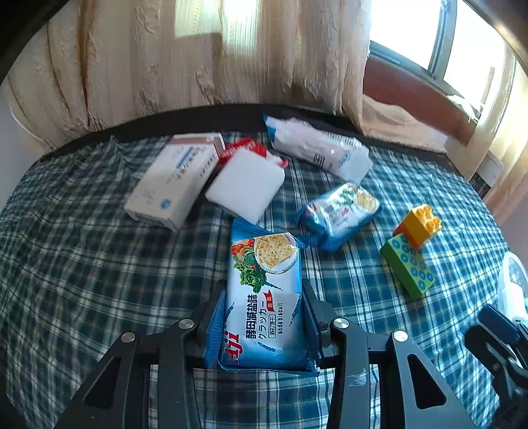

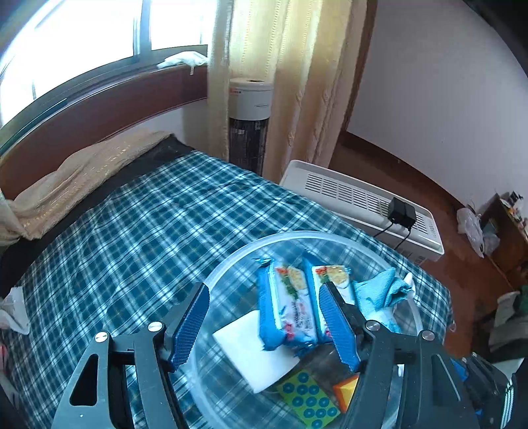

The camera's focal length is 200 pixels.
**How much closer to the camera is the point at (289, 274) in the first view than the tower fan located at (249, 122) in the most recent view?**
351 mm

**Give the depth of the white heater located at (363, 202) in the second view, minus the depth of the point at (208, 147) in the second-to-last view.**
349 mm

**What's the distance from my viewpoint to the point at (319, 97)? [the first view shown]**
267 mm

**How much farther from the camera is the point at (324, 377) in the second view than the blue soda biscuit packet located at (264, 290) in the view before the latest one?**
34 mm

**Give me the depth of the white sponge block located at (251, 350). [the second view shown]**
137 mm

